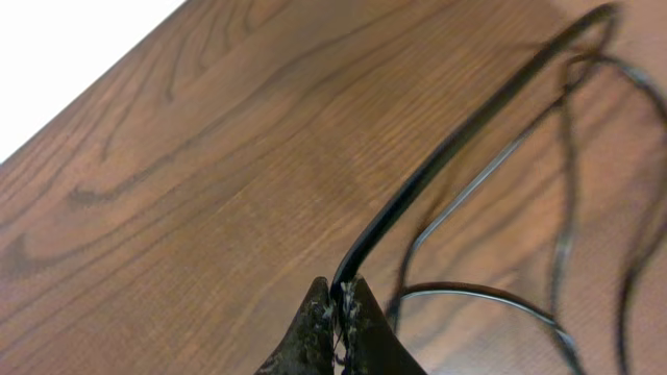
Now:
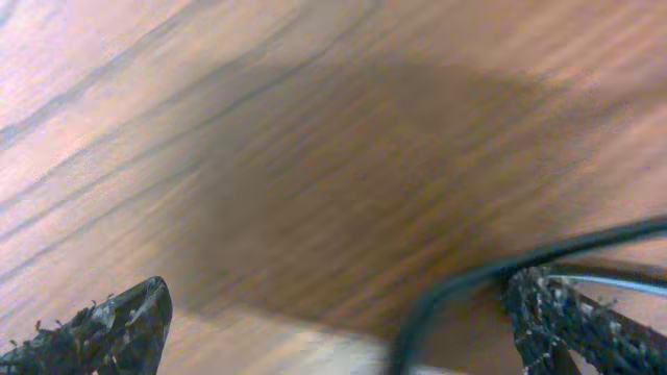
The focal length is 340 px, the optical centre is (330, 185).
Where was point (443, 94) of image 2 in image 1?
[350, 151]
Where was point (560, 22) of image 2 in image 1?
[393, 119]
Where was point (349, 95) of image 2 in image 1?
[310, 153]
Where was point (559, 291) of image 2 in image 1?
on the gripper
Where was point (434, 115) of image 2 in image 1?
[346, 160]
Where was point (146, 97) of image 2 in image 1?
[211, 157]
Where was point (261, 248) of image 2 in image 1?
[276, 223]
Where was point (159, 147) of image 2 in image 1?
[221, 181]
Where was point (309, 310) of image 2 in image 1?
[300, 248]
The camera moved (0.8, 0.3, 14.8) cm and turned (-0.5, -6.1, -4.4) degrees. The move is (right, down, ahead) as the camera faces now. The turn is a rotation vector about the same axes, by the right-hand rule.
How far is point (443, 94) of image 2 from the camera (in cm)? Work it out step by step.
In image 1: (350, 151)
Lens distortion: small
With the camera's turn undone = (350, 151) rotated by (0.5, 6.1, 4.4) degrees = (389, 151)
Shift in y = 151 − 94 = 57 px
Pixels from centre = 151 − 185 = -34 px
Depth = (focal length × move down − pixels from centre × move ahead) / shift = (340 × 0.3 − (-34) × 14.8) / 57 = (102 − (-503.2)) / 57 = 605.2 / 57 = 10.6 cm
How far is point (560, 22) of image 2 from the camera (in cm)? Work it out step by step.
In image 1: (393, 119)
Lens distortion: small
With the camera's turn undone = (393, 119) rotated by (0.5, 6.1, 4.4) degrees = (437, 121)
Shift in x = 437 − 560 = -123 px
Pixels from centre = 437 − 330 = 107 px
Depth = (focal length × move right − pixels from centre × move ahead) / shift = (340 × 0.8 − 107 × 14.8) / (-123) = (272 − 1583.6) / (-123) = -1311.6 / (-123) = 10.7 cm
